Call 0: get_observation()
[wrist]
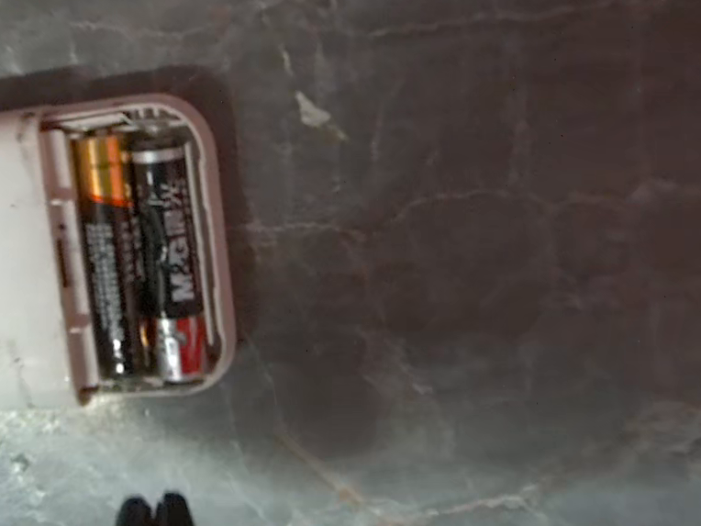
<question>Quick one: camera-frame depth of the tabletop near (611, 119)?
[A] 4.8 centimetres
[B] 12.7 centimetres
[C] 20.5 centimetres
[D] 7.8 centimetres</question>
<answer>[B] 12.7 centimetres</answer>
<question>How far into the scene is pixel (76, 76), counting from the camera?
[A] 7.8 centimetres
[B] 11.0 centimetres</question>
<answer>[B] 11.0 centimetres</answer>
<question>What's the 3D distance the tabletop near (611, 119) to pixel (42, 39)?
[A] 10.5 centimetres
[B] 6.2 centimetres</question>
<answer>[A] 10.5 centimetres</answer>
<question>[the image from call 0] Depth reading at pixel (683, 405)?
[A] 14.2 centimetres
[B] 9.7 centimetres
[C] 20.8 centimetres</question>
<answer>[A] 14.2 centimetres</answer>
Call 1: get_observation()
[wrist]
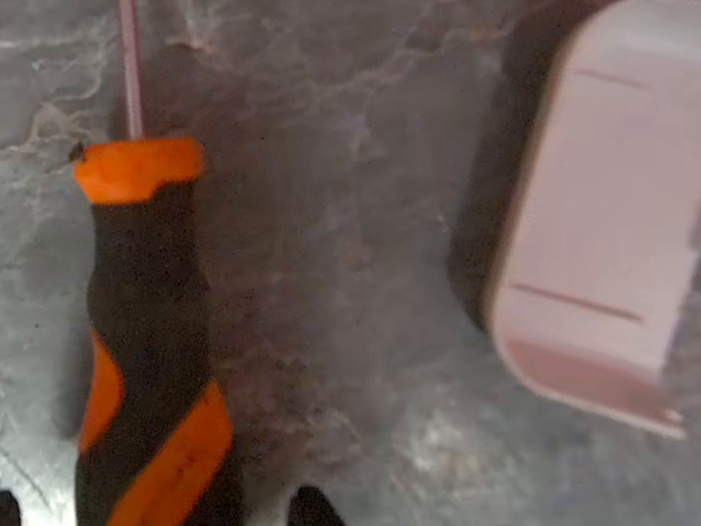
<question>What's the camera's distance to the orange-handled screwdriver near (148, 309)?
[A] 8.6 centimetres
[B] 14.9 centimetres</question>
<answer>[A] 8.6 centimetres</answer>
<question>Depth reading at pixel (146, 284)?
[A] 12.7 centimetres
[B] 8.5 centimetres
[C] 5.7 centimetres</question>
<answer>[B] 8.5 centimetres</answer>
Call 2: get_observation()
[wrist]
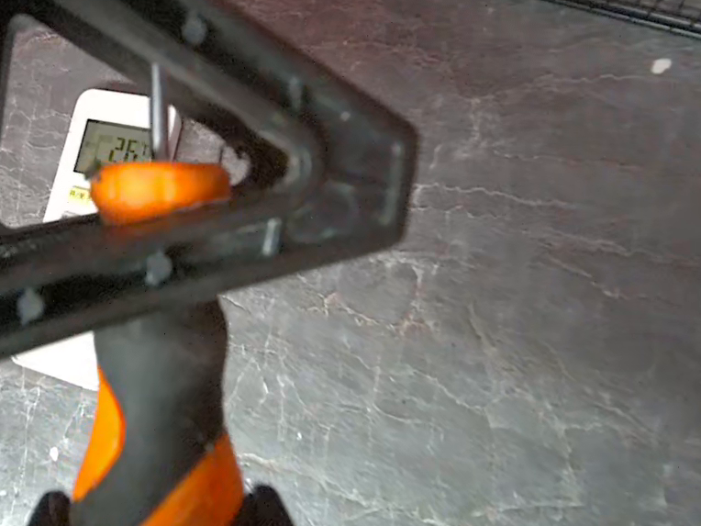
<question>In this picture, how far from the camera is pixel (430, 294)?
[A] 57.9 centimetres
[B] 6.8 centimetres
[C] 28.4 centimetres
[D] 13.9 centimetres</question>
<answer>[C] 28.4 centimetres</answer>
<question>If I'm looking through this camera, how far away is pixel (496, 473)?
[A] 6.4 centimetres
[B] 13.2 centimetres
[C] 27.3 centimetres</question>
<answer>[C] 27.3 centimetres</answer>
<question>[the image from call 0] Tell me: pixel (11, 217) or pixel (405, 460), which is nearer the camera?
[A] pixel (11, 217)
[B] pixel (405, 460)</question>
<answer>[A] pixel (11, 217)</answer>
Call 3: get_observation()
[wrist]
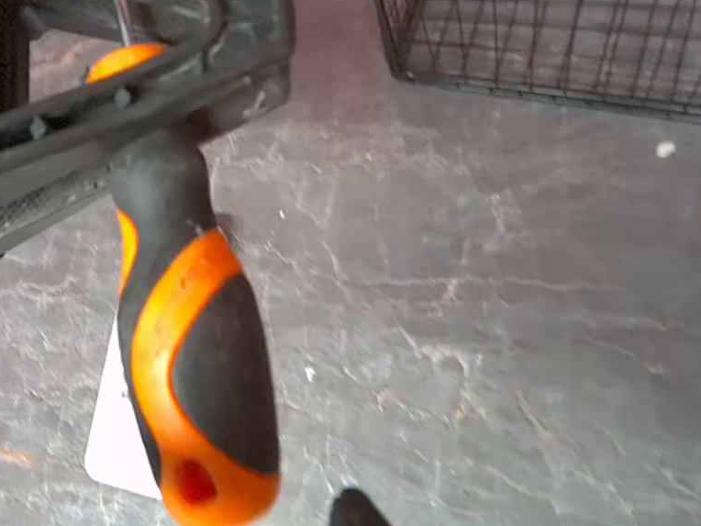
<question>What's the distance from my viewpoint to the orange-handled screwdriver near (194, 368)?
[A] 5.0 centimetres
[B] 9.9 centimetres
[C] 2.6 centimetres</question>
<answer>[B] 9.9 centimetres</answer>
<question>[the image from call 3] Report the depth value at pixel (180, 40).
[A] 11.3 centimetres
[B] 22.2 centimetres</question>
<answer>[A] 11.3 centimetres</answer>
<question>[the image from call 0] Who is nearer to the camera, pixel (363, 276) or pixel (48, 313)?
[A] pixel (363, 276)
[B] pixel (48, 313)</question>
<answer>[B] pixel (48, 313)</answer>
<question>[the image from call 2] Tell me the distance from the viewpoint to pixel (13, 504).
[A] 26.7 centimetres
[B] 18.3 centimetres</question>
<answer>[A] 26.7 centimetres</answer>
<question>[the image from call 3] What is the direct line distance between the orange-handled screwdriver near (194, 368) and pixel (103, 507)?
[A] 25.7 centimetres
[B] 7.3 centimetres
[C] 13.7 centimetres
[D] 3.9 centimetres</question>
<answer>[A] 25.7 centimetres</answer>
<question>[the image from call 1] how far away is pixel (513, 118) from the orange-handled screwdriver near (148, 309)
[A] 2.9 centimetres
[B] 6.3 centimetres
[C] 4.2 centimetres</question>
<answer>[B] 6.3 centimetres</answer>
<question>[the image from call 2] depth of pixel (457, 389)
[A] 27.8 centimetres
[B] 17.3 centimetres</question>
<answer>[A] 27.8 centimetres</answer>
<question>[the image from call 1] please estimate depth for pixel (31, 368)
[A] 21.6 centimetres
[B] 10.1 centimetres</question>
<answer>[B] 10.1 centimetres</answer>
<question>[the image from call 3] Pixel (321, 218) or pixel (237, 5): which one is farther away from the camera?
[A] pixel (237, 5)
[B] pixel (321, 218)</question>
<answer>[B] pixel (321, 218)</answer>
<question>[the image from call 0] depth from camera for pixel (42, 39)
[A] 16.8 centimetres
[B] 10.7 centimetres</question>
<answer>[B] 10.7 centimetres</answer>
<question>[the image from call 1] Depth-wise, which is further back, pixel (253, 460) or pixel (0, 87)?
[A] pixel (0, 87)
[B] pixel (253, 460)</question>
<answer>[B] pixel (253, 460)</answer>
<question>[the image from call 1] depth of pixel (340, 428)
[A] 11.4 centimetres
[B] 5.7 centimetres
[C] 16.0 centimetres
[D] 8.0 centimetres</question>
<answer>[A] 11.4 centimetres</answer>
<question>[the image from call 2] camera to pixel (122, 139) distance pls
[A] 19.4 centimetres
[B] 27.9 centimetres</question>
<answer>[B] 27.9 centimetres</answer>
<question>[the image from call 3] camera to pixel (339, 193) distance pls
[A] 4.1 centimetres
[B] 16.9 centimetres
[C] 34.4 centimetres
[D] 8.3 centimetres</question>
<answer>[C] 34.4 centimetres</answer>
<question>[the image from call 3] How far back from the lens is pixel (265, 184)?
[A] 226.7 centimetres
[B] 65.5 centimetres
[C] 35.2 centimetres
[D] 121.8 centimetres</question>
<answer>[C] 35.2 centimetres</answer>
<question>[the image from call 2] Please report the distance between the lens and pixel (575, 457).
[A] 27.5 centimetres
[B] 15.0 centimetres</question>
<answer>[A] 27.5 centimetres</answer>
